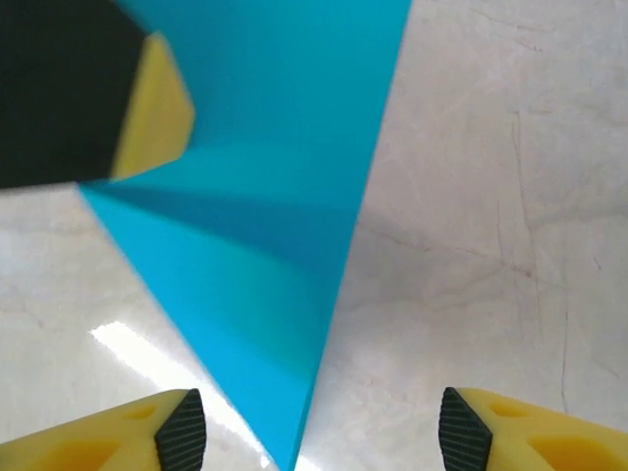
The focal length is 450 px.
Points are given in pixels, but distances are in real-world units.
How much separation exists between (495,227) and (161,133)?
0.116m

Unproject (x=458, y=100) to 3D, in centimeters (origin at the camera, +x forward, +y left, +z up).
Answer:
(16.3, -5.3, 4.9)

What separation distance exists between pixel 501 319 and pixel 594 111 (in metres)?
0.080

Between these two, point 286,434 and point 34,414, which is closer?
point 286,434

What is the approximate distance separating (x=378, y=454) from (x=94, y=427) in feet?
0.389

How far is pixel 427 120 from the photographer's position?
0.165m

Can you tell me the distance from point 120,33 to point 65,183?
0.035 metres

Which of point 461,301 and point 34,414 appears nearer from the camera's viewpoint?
point 461,301

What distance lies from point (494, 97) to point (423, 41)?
34 millimetres

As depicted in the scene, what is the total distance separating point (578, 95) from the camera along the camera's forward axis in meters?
0.157

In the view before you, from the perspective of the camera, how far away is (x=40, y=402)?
18.5 centimetres

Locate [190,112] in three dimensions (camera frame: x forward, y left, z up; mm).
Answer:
(137, 38, 37)

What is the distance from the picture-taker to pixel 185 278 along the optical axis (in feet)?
0.493

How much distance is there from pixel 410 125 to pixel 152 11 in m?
0.098

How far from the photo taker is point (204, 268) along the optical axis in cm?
15.3

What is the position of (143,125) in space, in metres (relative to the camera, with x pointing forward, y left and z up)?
(0.108, 0.041, 0.027)

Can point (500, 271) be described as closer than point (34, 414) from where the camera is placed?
Yes

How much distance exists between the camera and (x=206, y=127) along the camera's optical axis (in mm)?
153

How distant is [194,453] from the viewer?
0.288 feet

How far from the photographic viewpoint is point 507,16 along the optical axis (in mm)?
162

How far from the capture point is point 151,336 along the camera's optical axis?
17.8 centimetres
